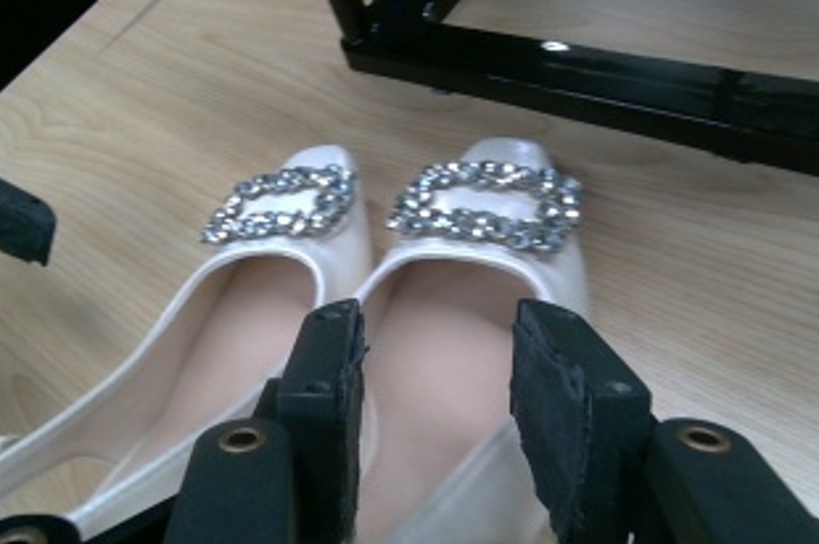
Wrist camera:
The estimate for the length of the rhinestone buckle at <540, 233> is 0.057 metres.
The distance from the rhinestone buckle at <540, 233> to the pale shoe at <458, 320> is 0.044 metres.
